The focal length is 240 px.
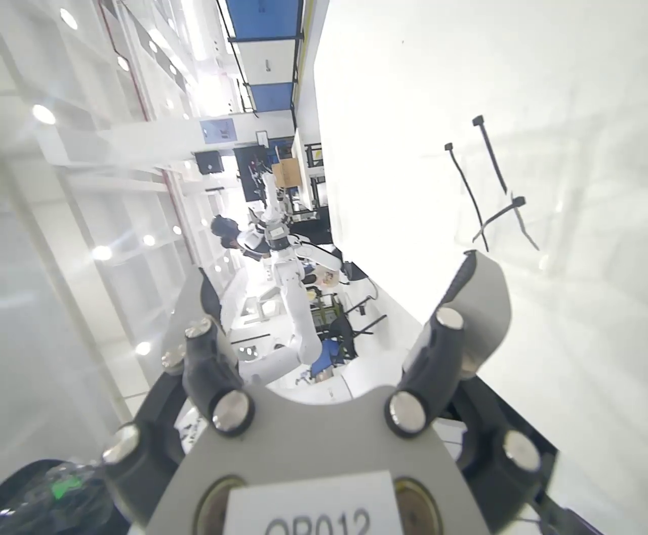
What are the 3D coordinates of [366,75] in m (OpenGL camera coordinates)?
(0.062, 0.284, -0.363)

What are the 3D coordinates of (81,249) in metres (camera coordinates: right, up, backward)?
(-4.278, 0.092, -3.878)

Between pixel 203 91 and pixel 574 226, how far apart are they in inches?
269.84

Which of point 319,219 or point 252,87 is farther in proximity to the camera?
point 252,87

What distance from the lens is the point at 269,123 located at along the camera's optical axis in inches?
177.12

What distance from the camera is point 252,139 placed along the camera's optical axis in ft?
14.74

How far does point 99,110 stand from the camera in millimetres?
4058

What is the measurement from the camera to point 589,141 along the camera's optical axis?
12.3cm

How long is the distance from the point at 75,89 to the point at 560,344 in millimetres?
6303

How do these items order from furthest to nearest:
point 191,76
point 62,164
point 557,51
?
1. point 191,76
2. point 62,164
3. point 557,51

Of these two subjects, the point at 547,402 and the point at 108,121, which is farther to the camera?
the point at 108,121

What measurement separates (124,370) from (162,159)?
4279mm

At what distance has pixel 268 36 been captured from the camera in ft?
9.54

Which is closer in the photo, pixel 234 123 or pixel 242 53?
pixel 242 53

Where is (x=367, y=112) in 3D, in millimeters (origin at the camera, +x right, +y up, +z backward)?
(68, 242, -389)

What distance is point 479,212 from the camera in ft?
0.66

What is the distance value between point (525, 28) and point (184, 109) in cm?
689.3

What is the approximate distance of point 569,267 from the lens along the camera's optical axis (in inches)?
5.60

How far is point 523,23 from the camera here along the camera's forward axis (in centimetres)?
14.3

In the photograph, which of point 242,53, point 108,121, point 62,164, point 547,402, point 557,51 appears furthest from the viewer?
point 108,121

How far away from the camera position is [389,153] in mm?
344

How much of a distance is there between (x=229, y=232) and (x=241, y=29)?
2642 millimetres

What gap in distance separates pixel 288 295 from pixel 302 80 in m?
3.96
